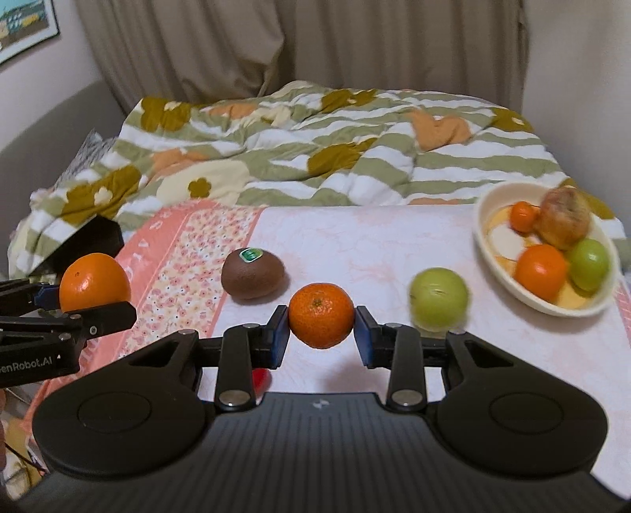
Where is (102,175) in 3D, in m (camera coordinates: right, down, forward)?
(-0.805, -0.252, 0.854)

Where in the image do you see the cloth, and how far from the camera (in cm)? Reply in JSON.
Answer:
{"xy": [374, 244], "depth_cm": 31.6}

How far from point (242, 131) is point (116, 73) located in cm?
102.9

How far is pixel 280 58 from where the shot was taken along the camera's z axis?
1.164 m

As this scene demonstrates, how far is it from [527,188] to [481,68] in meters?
1.196

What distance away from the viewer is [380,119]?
0.905 metres

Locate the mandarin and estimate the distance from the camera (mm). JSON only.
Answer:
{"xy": [321, 321], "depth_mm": 121}

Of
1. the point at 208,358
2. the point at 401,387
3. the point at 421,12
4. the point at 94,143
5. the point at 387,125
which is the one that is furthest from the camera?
the point at 94,143

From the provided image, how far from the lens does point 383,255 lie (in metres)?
0.305

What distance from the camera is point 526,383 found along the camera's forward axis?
0.171ft

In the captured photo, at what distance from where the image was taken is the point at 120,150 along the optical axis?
0.912 m

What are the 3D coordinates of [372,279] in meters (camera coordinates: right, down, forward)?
(0.052, 0.036, 0.286)

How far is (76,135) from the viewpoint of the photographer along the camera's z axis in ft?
3.264

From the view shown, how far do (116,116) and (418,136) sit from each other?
1551mm

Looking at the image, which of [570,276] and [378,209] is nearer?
[570,276]

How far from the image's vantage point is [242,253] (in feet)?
0.911

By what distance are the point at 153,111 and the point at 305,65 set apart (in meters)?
0.714

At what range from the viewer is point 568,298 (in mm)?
220

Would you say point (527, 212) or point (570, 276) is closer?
point (570, 276)
